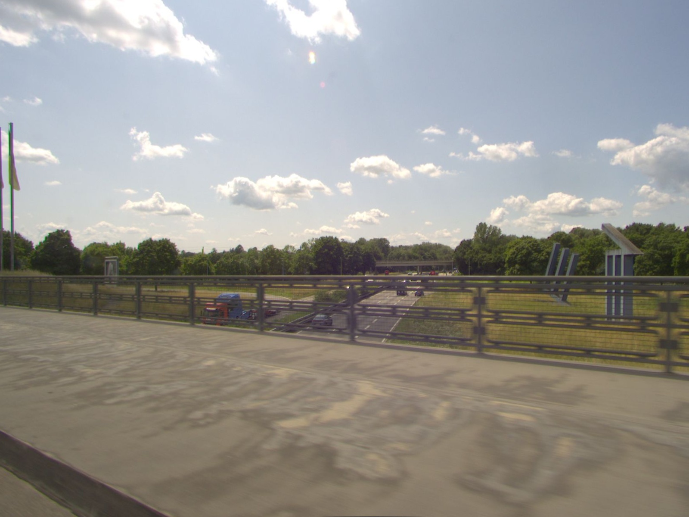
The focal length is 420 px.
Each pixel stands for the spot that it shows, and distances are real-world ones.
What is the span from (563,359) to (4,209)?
70157 millimetres

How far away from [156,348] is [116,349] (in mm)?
595

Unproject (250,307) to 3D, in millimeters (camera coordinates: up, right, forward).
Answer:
(-944, -1858, 8590)

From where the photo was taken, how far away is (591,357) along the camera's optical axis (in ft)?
111

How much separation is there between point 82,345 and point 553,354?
38009 mm

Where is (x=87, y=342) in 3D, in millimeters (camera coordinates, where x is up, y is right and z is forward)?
(-1393, -4408, 7539)

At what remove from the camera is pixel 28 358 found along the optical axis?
6.29 m

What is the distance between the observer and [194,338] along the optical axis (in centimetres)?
764

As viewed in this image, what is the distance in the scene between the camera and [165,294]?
10205mm

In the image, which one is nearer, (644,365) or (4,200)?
(644,365)

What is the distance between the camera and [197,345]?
22.8 ft

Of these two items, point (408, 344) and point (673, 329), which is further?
point (408, 344)

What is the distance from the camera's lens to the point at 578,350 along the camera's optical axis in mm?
35793

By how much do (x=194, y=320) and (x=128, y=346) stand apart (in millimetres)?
2573

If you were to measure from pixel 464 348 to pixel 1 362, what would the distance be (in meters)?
38.0

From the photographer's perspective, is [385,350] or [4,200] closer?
[385,350]

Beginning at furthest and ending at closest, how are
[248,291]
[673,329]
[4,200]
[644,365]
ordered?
1. [4,200]
2. [644,365]
3. [248,291]
4. [673,329]

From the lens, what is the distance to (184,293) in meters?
9.85

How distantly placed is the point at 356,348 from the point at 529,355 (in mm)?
16172

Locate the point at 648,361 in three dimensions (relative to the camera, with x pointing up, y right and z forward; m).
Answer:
(-7.49, 23.07, 30.58)

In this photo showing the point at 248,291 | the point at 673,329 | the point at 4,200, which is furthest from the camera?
the point at 4,200

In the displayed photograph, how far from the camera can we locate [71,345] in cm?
734

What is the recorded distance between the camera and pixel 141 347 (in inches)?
272
